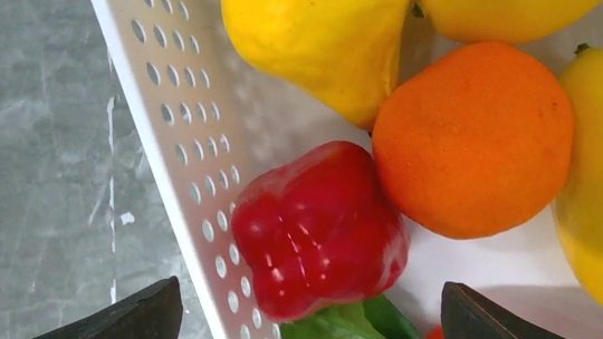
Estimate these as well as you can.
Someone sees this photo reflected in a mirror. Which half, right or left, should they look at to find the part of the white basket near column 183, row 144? right
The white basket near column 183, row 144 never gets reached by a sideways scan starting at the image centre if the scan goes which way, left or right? right
